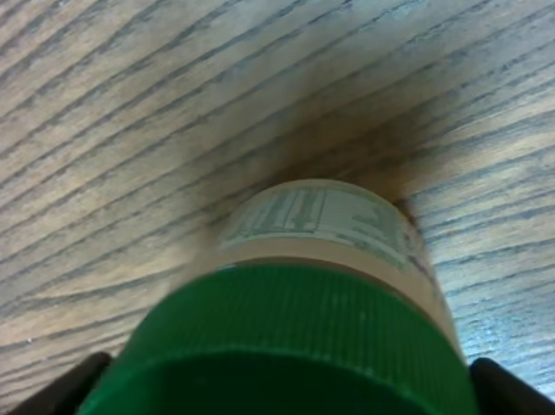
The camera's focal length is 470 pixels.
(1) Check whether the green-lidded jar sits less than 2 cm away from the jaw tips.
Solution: no
